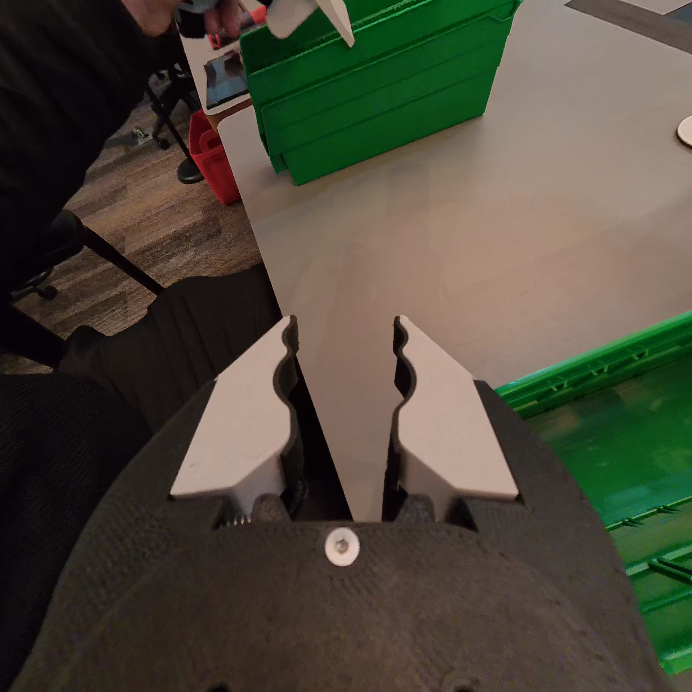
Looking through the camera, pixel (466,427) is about 7.7 cm away.
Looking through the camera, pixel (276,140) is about 33.0 cm away.
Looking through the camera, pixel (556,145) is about 33.5 cm away.
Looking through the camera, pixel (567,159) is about 32.4 cm away.
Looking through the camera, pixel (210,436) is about 7.3 cm away.
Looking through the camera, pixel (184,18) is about 25.0 cm away.
